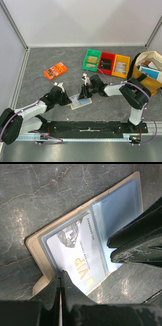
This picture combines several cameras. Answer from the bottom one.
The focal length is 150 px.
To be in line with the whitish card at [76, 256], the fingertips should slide 0.6 inches right.
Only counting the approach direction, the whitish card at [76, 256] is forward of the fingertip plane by 0.8 inches.
